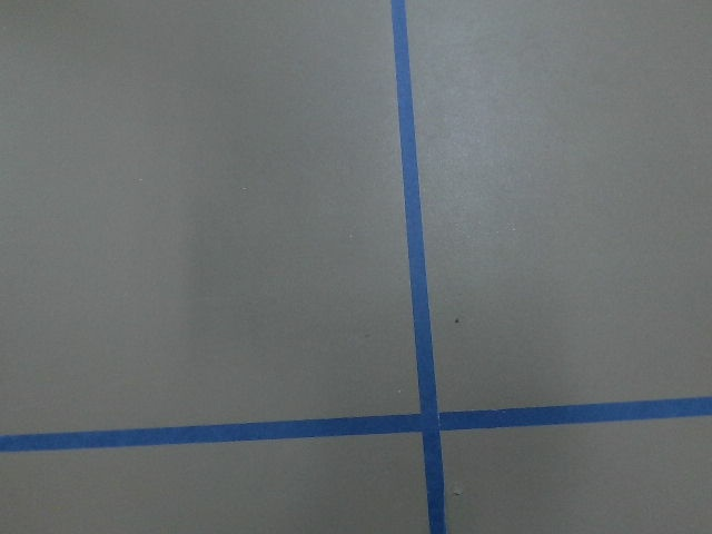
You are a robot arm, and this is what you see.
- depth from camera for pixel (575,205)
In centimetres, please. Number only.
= 32.2
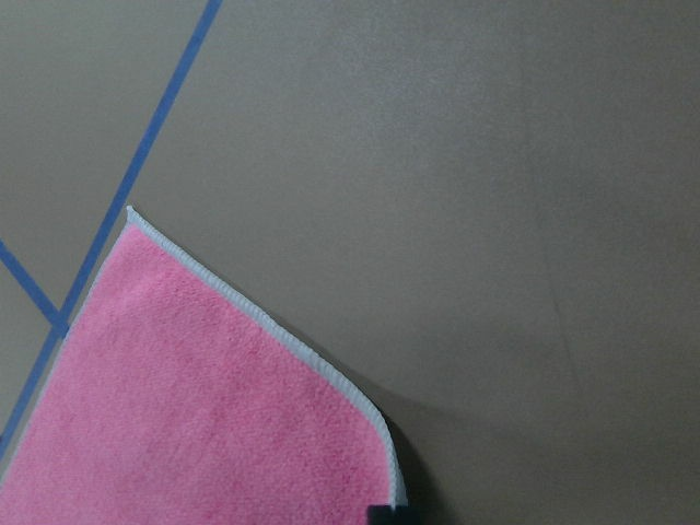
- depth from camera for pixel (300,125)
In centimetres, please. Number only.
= 23.6
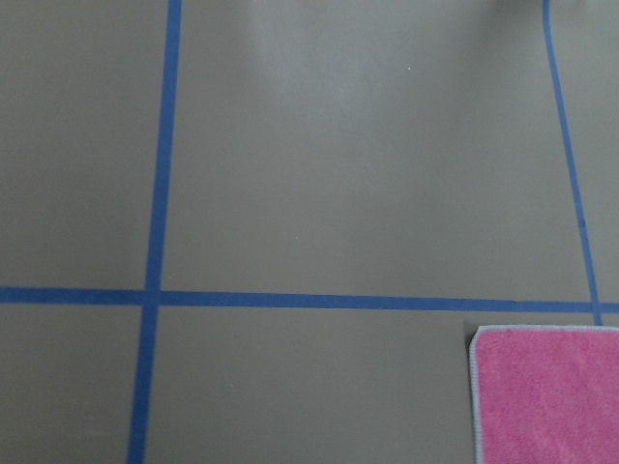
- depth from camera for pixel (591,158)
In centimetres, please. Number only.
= 48.3
